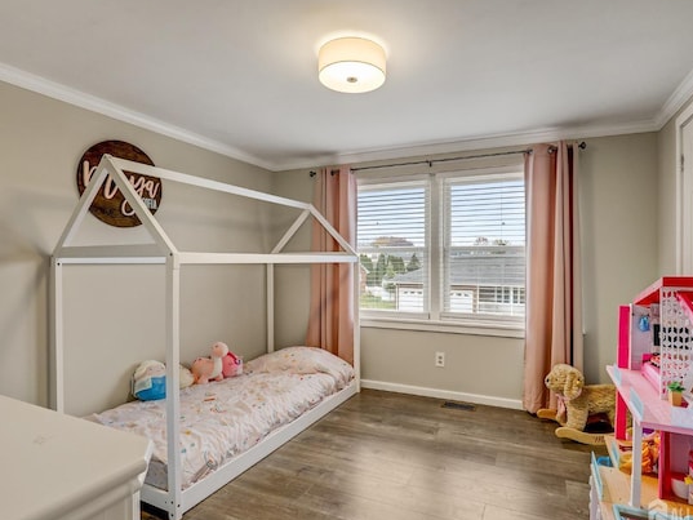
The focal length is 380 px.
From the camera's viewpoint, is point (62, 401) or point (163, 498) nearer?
point (163, 498)

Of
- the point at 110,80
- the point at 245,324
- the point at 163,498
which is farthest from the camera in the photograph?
the point at 245,324

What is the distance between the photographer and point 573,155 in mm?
2924

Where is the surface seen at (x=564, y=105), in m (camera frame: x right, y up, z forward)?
(1.49, 1.06, 2.54)

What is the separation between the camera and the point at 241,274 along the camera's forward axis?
3905mm

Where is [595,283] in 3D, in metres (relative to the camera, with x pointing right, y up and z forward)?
(1.99, -0.19, 2.94)

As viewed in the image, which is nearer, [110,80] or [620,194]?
[110,80]

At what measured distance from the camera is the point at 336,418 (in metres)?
3.09

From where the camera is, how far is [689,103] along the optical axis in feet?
7.17

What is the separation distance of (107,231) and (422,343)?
8.83 feet

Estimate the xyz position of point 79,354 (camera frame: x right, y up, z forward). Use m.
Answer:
(-1.72, -0.61, 2.60)

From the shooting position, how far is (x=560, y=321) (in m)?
2.89

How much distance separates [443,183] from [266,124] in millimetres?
1631

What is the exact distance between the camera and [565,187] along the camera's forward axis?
2.91 m

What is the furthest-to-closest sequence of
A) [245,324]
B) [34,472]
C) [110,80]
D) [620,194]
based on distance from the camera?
[245,324] > [620,194] > [110,80] > [34,472]

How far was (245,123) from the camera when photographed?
3.05 meters

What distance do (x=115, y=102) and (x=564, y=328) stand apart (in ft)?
11.9

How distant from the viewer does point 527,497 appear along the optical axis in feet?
6.57

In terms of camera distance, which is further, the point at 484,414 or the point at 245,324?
the point at 245,324

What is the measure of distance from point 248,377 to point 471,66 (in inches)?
113

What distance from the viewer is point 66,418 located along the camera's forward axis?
3.16ft

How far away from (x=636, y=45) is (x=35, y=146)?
3.35 meters

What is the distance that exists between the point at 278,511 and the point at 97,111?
2.72 metres
